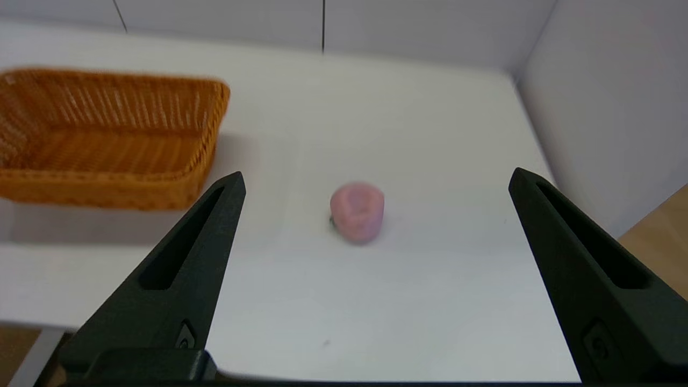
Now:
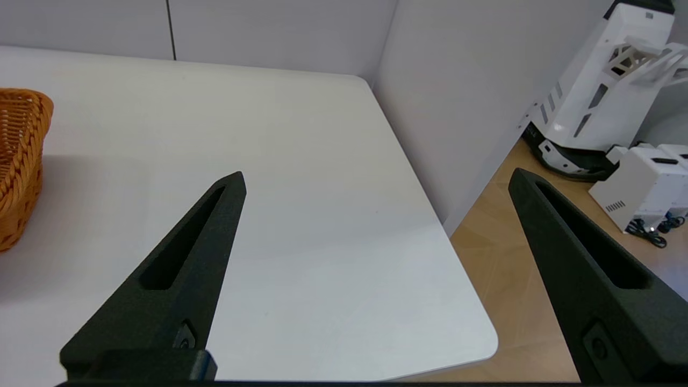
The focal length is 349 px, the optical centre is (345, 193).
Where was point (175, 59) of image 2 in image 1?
[323, 50]
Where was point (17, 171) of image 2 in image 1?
[204, 146]
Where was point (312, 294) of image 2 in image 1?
[425, 295]
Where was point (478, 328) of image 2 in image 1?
hidden
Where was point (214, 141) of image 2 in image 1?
[349, 131]
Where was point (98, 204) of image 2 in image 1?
[252, 178]
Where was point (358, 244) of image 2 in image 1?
[480, 253]
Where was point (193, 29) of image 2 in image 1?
[343, 23]
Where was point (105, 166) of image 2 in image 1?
[260, 146]
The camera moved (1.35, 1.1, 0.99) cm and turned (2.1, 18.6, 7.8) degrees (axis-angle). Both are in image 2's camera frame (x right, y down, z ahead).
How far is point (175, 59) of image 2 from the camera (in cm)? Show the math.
Match in image 1: (323, 50)
Lens distortion: small
Corrected for the turn = (323, 50) rotated by (-2.1, -18.6, -7.8) degrees = (183, 66)
Parallax in x = 183 - 175 = 8 px, too small to triangulate
Depth by eye ≈ 65.1 cm
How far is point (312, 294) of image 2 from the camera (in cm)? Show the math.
Match in image 1: (425, 295)
Lens distortion: small
Corrected for the turn = (425, 295) rotated by (-2.1, -18.6, -7.8) degrees = (325, 302)
Parallax in x = 325 - 312 = 13 px
Pixels from centre = 325 - 345 = -20 px
Depth = (focal length · move right - pixels from centre · move ahead) / parallax = (349 · 1.35 - (-20) · 0.99) / 13 = (471.15 - (-19.8)) / 13 = 490.95 / 13 = 37.8 cm
